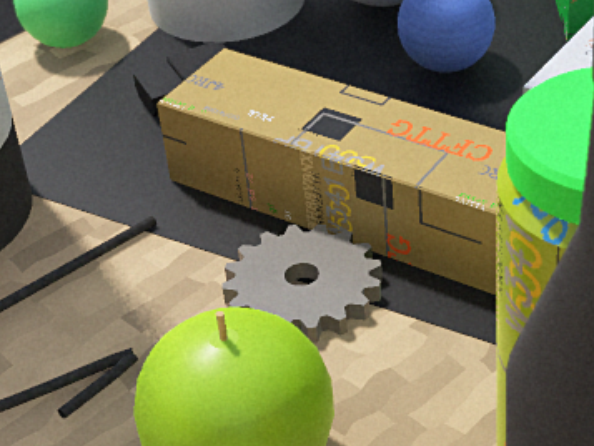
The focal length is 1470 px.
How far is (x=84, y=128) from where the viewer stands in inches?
25.26

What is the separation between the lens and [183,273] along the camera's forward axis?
560 millimetres

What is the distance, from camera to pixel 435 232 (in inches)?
20.98

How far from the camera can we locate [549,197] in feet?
1.235

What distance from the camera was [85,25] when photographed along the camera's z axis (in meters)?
0.677

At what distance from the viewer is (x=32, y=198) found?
0.606 meters

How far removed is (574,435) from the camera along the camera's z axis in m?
0.286

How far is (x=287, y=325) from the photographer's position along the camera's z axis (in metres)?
0.458
